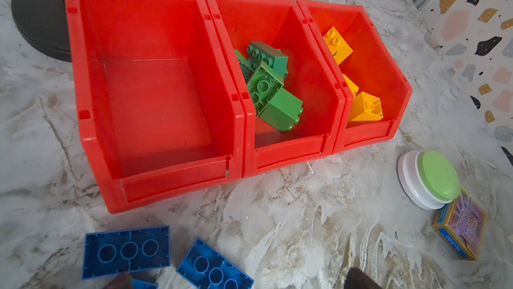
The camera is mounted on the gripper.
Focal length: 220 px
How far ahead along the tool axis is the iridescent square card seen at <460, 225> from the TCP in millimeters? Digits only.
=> 171
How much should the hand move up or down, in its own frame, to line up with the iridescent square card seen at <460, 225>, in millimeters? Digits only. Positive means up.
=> -125
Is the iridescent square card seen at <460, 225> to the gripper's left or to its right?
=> right
